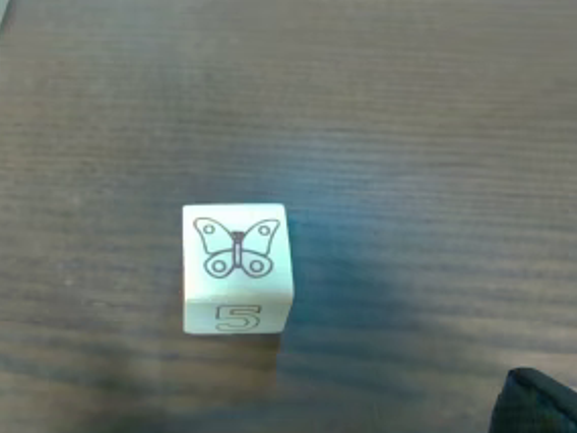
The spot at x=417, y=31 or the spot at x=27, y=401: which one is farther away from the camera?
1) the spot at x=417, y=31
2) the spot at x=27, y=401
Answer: 1
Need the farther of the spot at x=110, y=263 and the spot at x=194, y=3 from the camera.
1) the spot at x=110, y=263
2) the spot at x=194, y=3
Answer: 2
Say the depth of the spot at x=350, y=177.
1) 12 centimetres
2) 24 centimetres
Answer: 2
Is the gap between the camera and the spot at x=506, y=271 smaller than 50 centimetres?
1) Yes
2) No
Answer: 1
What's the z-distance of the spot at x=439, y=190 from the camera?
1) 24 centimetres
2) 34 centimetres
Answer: 1
